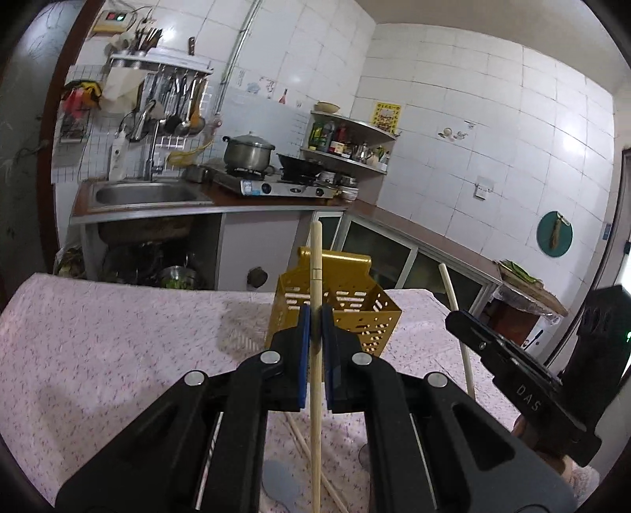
Question: For my depth test, please say which of the surface at (135, 102) and the surface at (334, 296) is the farther object.
a) the surface at (334, 296)
b) the surface at (135, 102)
Answer: b

Question: For my depth test, please say which of the surface at (294, 115) and the table at pixel (118, 347) is the farther object.
a) the table at pixel (118, 347)
b) the surface at (294, 115)
Answer: b

Question: For my depth test, please say which of the surface at (289, 194) and the surface at (427, 196) is the farther object.
a) the surface at (289, 194)
b) the surface at (427, 196)
Answer: b

Question: For my depth test, please say which of the surface at (460, 198) and the surface at (152, 358) is the farther object.
a) the surface at (152, 358)
b) the surface at (460, 198)
Answer: b

